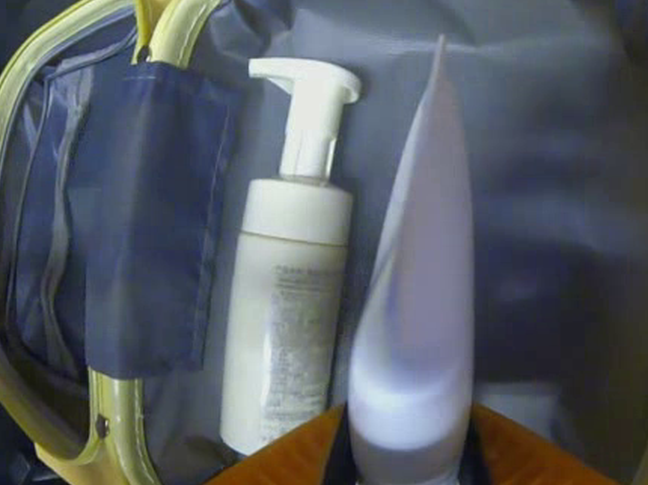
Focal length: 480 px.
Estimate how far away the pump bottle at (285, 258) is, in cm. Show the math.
Physical span ~ 4.4 cm
Endpoints: (236, 254), (345, 263)
Span in pixels = sqrt((345 - 236)**2 + (263 - 254)**2) = 109 px
Distance = focal length * physical span / span in pixels = 480 * 4.4 / 109 = 19.4 cm
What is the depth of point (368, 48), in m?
0.216
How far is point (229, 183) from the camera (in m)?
0.218
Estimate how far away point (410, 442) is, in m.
0.104
